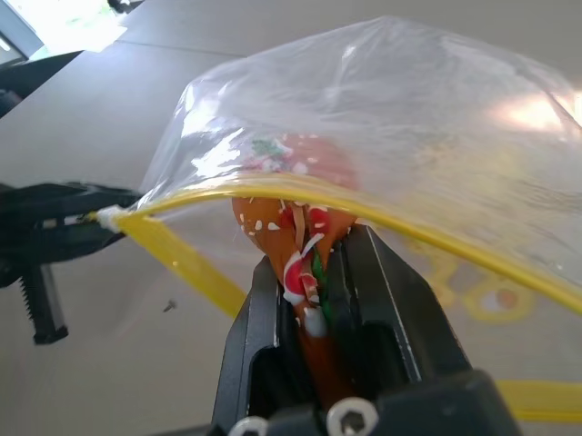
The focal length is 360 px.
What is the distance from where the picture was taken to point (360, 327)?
2.41 inches

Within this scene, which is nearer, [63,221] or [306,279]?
[306,279]

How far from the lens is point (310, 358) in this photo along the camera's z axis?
0.066 m

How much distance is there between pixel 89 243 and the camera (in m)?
0.167

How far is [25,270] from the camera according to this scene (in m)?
0.164

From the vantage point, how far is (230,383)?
2.38 inches

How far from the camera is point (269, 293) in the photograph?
0.071 metres

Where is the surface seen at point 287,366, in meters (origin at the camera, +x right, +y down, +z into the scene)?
(0.000, 0.026, 0.063)

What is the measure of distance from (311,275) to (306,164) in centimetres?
3.0

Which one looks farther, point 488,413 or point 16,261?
point 16,261

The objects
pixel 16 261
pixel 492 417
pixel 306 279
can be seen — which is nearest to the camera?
pixel 492 417

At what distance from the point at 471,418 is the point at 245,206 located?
5.4cm

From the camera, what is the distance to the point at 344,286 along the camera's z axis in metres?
0.067

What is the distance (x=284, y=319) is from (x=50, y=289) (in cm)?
15.8

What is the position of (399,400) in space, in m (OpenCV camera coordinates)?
(0.016, 0.027, 0.052)

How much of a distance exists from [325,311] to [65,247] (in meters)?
0.146

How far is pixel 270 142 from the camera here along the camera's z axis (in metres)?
0.094

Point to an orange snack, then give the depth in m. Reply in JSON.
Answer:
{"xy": [291, 213], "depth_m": 0.075}
